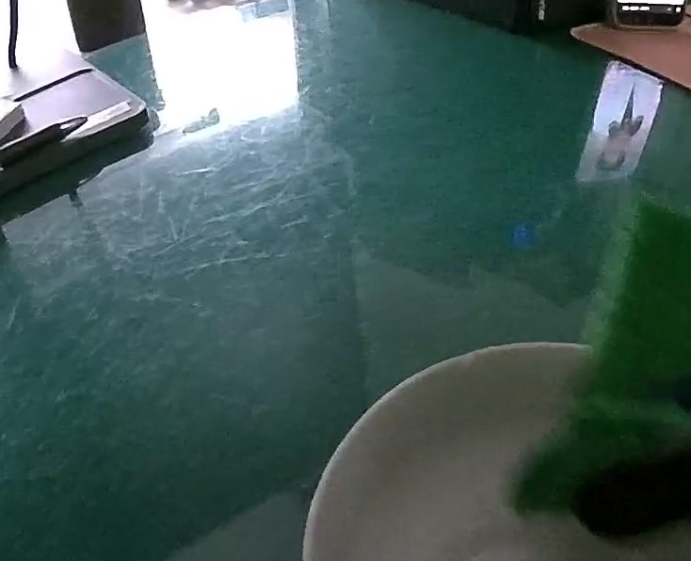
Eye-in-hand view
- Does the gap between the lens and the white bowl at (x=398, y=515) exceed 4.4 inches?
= yes
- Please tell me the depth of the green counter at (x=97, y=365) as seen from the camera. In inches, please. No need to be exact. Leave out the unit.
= 9
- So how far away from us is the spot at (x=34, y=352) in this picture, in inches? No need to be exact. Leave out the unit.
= 10
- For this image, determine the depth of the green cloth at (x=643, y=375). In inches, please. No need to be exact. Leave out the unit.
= 6
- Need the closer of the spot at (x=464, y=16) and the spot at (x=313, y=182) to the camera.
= spot at (x=313, y=182)
